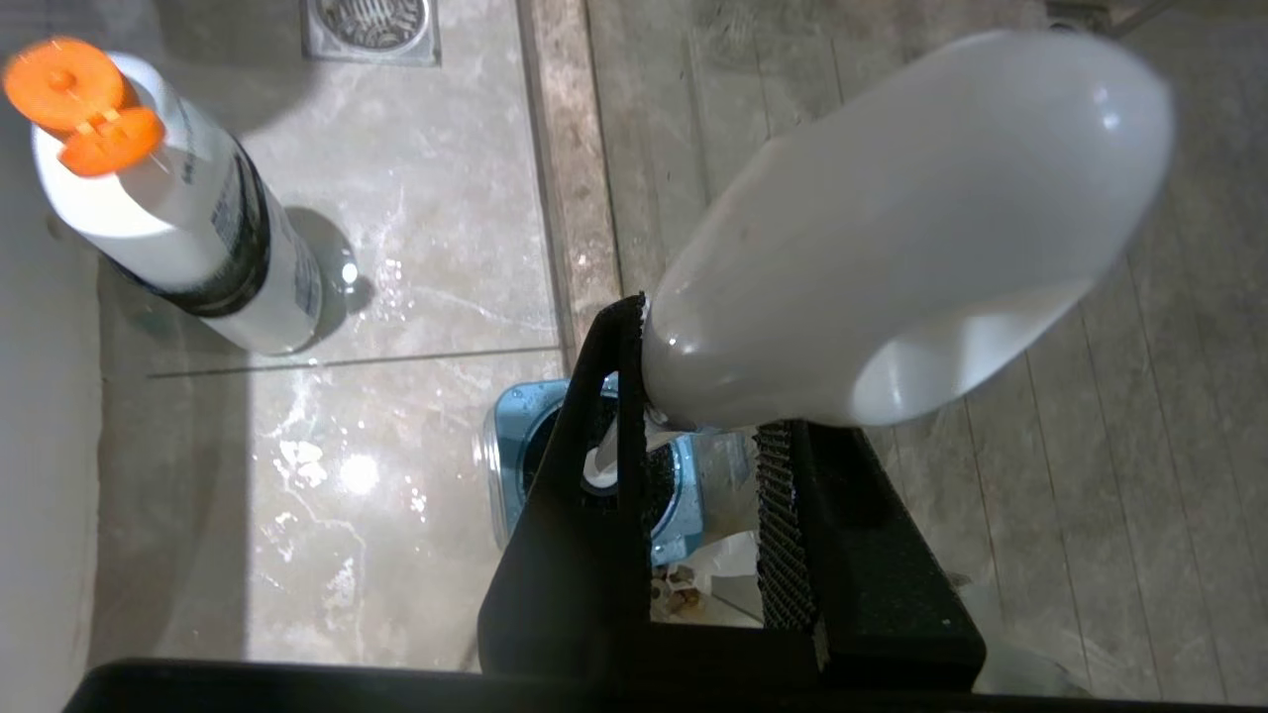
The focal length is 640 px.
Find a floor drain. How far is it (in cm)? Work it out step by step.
Pixel: (369, 28)
Edges: (302, 33), (438, 33)
Size in pixels = 438 − 302 = 136 px
Real size ≈ 10.1 cm
Depth = focal length × real size ÷ size in pixels = 640 × 10.1 ÷ 136 = 47.5 cm
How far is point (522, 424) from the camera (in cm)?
31.6
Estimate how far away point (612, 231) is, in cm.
48.1
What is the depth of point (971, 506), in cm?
56.3
